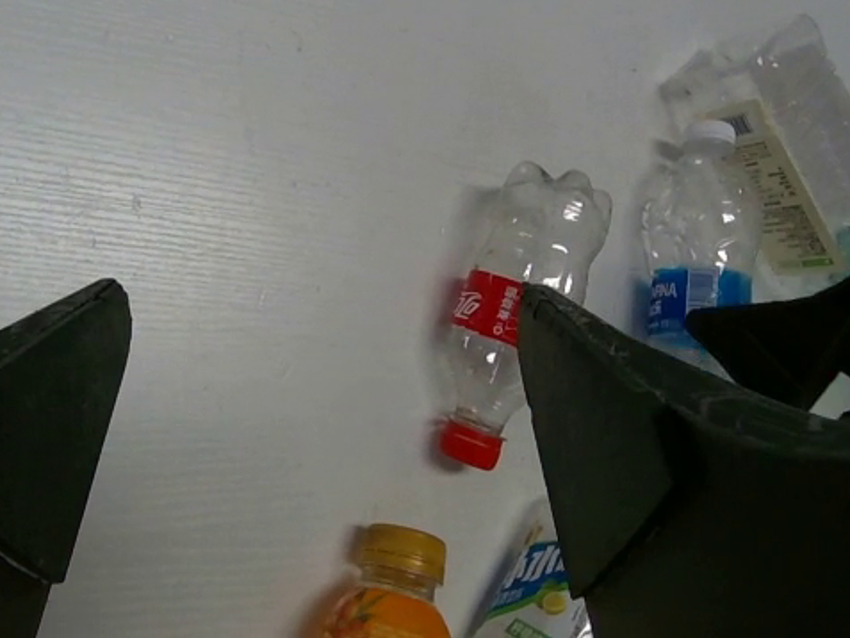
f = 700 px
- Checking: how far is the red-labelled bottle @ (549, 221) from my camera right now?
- 35.4 cm
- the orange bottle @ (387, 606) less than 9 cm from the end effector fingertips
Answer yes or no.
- No
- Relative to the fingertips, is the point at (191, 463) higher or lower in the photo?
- Lower
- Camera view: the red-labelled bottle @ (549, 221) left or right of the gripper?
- Right
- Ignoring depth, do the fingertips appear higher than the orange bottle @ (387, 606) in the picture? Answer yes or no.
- Yes
